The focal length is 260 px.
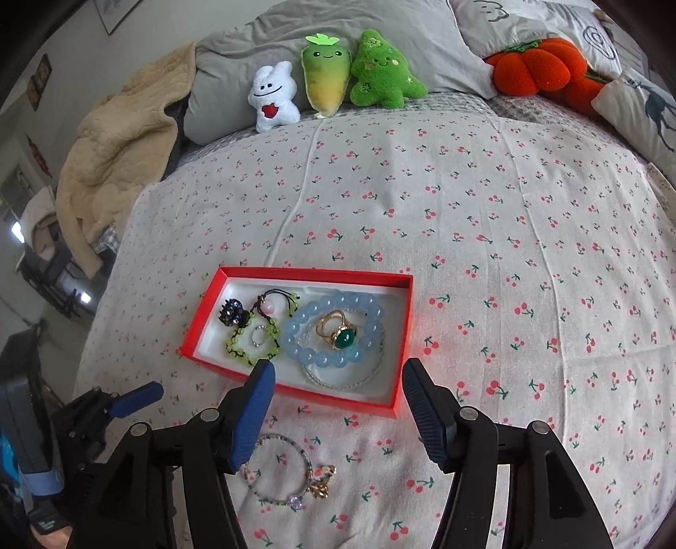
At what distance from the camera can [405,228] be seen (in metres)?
0.255

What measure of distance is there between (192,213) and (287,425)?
0.422m

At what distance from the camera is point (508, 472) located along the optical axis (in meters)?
0.124

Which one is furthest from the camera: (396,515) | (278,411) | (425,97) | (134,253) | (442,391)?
(134,253)

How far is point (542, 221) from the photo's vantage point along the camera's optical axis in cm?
22.5

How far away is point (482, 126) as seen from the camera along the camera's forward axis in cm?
29.2

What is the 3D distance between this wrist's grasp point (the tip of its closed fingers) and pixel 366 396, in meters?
0.041

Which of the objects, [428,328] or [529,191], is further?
[529,191]

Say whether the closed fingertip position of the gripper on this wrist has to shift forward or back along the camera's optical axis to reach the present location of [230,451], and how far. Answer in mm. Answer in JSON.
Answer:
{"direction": "back", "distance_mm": 67}

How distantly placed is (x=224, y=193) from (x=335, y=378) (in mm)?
375

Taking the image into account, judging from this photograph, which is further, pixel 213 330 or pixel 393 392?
pixel 213 330

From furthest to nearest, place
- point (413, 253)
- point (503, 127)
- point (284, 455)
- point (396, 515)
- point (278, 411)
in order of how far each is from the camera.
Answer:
point (503, 127), point (413, 253), point (278, 411), point (284, 455), point (396, 515)

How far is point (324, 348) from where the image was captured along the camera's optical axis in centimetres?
18.1

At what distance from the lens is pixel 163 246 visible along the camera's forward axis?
0.404 metres

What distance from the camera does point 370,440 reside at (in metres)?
0.171

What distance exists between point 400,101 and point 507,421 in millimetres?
575

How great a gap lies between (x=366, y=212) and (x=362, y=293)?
0.429 ft

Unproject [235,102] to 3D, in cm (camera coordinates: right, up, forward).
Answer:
(-28.1, 52.4, 51.5)

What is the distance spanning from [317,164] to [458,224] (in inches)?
8.67

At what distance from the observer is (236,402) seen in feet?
0.269

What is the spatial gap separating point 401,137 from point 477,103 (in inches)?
13.40

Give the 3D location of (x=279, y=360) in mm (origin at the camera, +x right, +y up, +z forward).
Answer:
(-45, -47, 187)

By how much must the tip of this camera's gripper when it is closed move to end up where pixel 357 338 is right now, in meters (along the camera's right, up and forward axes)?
(0.012, 0.008, 0.053)

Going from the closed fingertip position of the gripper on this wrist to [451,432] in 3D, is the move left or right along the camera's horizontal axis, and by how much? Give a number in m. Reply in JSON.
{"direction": "right", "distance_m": 0.034}

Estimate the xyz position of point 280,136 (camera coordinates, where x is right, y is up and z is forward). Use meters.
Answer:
(-0.105, 0.287, 0.394)

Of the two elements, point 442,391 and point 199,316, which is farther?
point 199,316

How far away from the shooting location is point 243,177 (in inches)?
15.22
